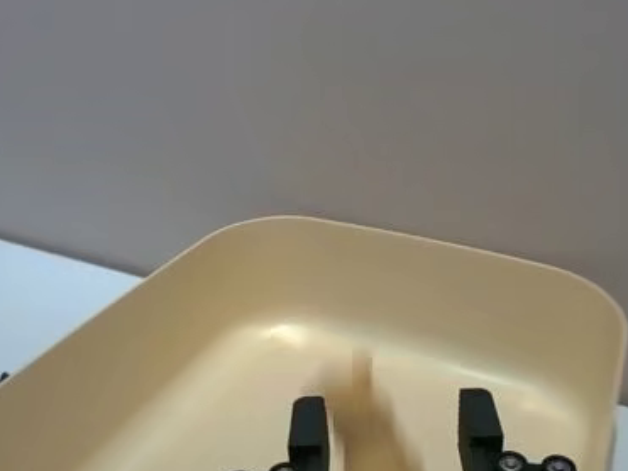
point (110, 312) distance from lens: 36 centimeters.
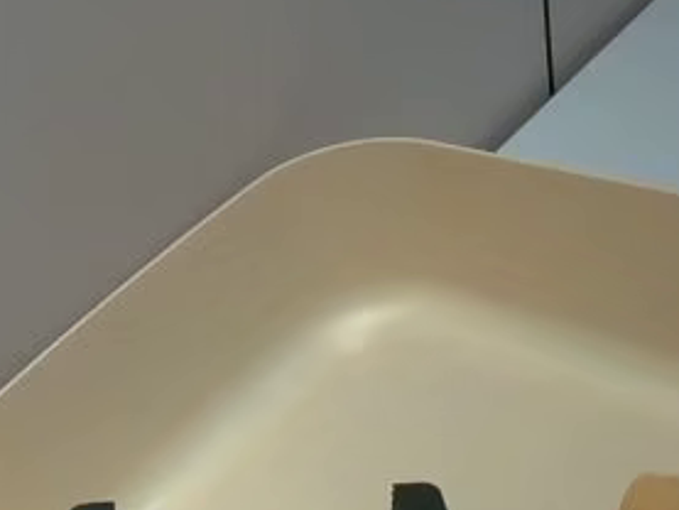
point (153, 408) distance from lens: 34 centimeters.
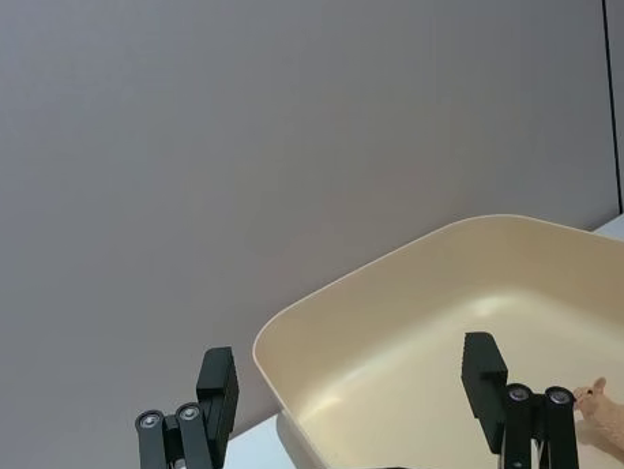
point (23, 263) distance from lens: 31 centimeters.
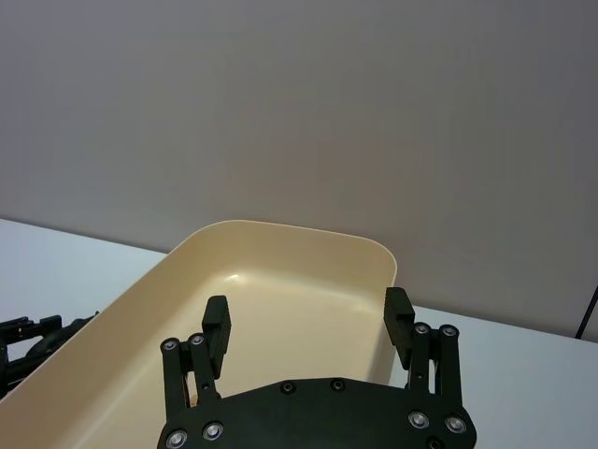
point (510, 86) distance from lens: 28 centimeters.
